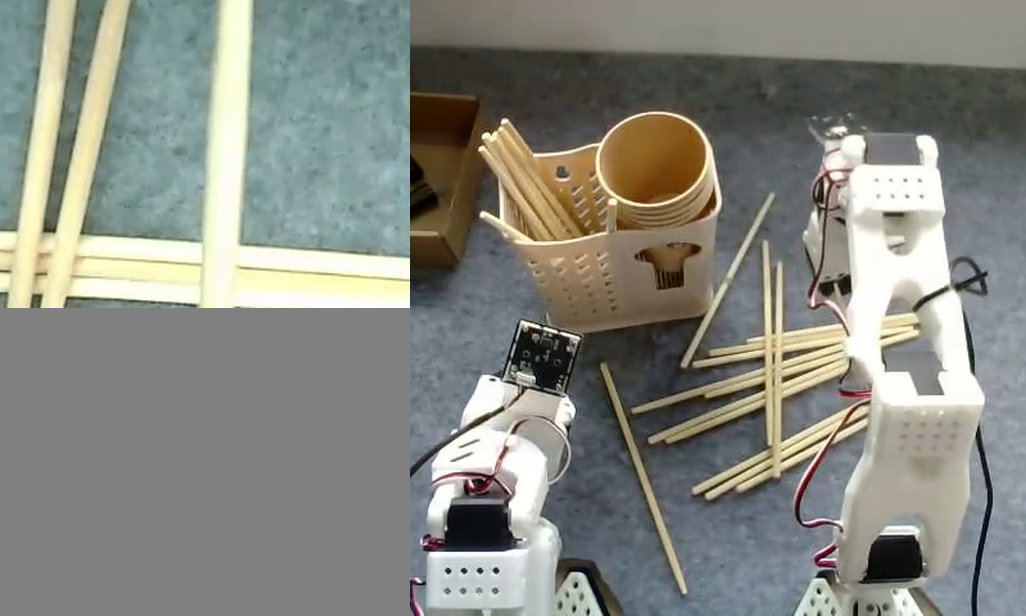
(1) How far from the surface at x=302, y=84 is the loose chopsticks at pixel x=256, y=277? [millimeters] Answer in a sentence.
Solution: It comes to 51 millimeters.
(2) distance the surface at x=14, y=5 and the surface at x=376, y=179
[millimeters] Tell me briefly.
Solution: About 92 millimeters apart.
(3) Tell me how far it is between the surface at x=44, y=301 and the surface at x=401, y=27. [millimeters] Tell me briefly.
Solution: Just about 111 millimeters.
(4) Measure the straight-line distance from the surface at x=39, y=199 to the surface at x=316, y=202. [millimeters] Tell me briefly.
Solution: Roughly 67 millimeters.
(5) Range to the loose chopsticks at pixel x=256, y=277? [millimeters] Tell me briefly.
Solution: 179 millimeters from the camera.
